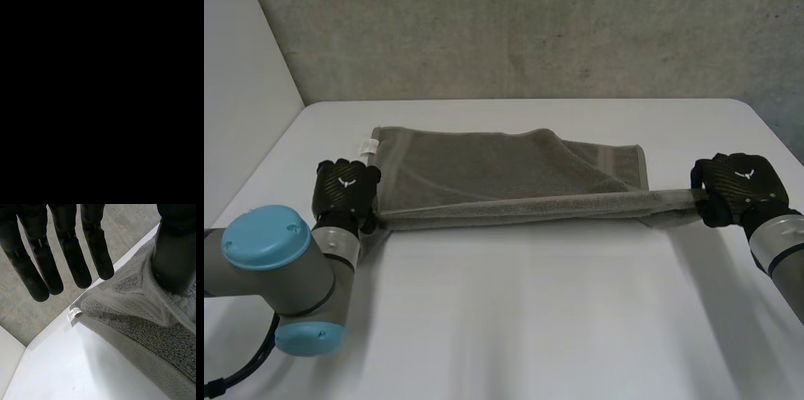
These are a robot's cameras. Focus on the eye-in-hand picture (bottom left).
Query: what depth is the spot at (64, 292) at
(Unit: mm)
Result: 608
Query: the camera and the spot at (57, 300) less than 500 mm apart? Answer yes or no.
Result: no
Query: Find out if the spot at (35, 375) is farther than 100 mm from the camera
Answer yes or no.
Result: yes
Query: Determine whether the spot at (48, 384) is positioned at a distance of less than 500 mm from the camera. Answer yes or no.
Result: yes
Query: Need the camera-distance difference: the spot at (74, 281) minus the spot at (1, 353). (Unit: mm)
Result: 145
Query: Work out how far the spot at (64, 260) is from the camera's viewpoint. (Unit: mm)
Result: 584
Query: For the log: distance between the spot at (1, 353) and the spot at (64, 260) in mm?
Result: 373
